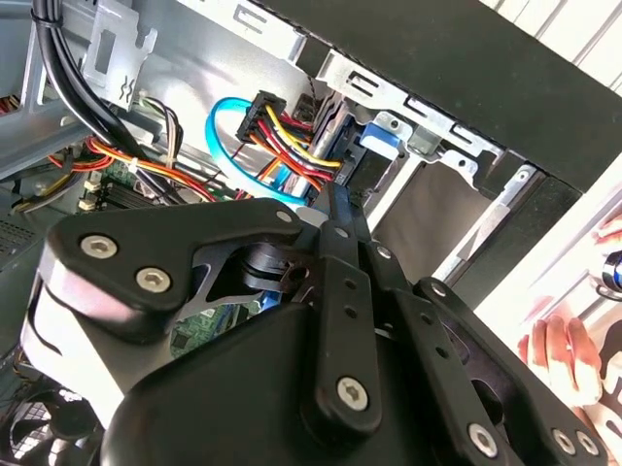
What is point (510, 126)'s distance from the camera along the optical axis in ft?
0.482

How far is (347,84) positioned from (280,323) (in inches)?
4.03

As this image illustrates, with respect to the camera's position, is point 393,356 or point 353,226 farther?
point 353,226

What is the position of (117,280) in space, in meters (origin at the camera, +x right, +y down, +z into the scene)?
(-0.034, 0.009, 0.068)

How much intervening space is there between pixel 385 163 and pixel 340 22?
65 mm

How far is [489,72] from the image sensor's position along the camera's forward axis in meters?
0.138

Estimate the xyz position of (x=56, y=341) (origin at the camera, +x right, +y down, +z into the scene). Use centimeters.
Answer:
(-4.9, 2.2, 7.4)

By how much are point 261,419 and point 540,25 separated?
13.47 inches

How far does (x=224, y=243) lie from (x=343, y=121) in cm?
10.6

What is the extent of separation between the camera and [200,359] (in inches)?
2.58

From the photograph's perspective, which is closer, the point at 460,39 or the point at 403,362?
the point at 403,362

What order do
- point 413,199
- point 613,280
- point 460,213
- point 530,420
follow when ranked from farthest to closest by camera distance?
1. point 613,280
2. point 413,199
3. point 460,213
4. point 530,420

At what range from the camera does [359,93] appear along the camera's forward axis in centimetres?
14.8

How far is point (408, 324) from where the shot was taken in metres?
0.090

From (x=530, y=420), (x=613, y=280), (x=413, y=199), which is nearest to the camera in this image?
(x=530, y=420)

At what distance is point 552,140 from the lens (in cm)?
14.9

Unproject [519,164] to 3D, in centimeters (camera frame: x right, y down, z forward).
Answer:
(8.7, -2.7, 15.8)

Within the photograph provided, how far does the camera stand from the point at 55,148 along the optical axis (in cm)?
25.0

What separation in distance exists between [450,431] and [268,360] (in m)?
0.034

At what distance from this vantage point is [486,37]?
0.133 meters

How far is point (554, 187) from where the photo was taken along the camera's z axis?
0.521ft

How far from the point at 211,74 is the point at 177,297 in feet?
0.907

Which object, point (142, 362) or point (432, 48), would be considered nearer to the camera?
point (142, 362)
